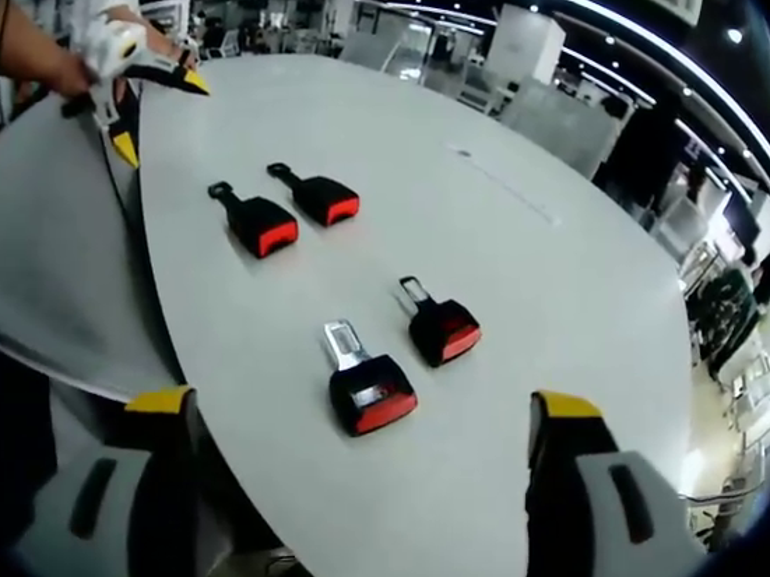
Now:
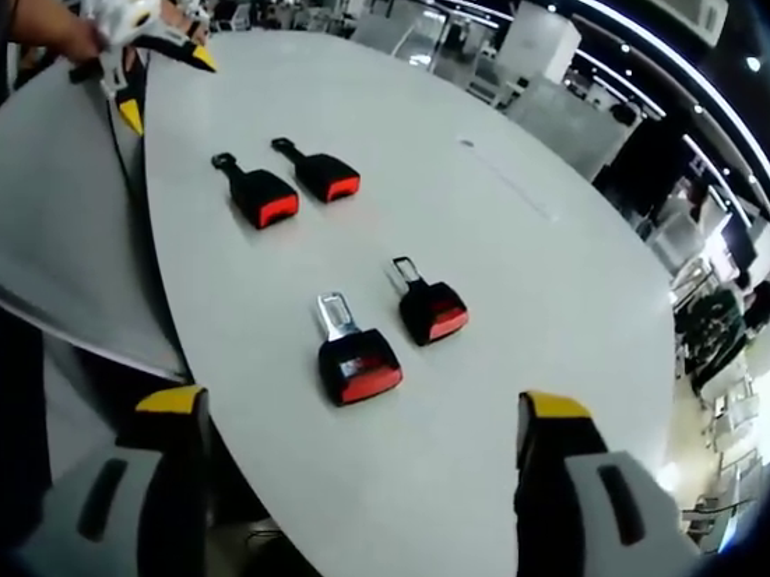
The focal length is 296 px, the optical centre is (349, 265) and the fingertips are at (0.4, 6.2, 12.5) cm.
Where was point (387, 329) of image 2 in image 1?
[398, 353]
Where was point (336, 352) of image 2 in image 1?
[347, 382]
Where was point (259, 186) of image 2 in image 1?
[257, 214]
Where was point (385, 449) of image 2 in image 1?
[403, 476]
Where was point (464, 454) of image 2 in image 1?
[484, 473]
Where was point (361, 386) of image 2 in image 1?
[375, 414]
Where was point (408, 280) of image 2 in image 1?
[417, 300]
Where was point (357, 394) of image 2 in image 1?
[371, 423]
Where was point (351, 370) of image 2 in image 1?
[366, 400]
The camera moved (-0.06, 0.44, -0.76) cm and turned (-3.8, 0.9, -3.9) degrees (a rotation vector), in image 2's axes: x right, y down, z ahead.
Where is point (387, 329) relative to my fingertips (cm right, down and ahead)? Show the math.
In image 1: (398, 353)
Lens distortion: small
Without the rotation = (398, 353) rotated by (3.8, -0.9, 3.9) degrees = (387, 335)
Shift in y = 335 - 329 = 6 px, too small to triangulate
Depth by eye ≈ 24.6 cm
Right of the camera ≈ 3.3 cm
Down from the camera ≈ 5.4 cm
From the fingertips = (right, down, depth) - fingertips = (3.3, 5.4, 24.6) - (0.4, 6.2, 12.5) = (2.9, -0.8, 12.1) cm
Between the fingers? no
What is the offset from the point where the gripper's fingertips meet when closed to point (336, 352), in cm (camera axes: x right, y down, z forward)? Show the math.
In image 1: (347, 382)
Lens distortion: small
Without the rotation = (347, 382) rotated by (3.8, -0.9, 3.9) degrees = (335, 359)
Shift in y = 359 - 352 = 7 px, too small to triangulate
Depth by eye ≈ 20.1 cm
Right of the camera ≈ -0.9 cm
Down from the camera ≈ 6.1 cm
From the fingertips = (right, down, depth) - fingertips = (-0.9, 6.1, 20.1) - (0.4, 6.2, 12.5) = (-1.3, -0.1, 7.6) cm
Between the fingers? no
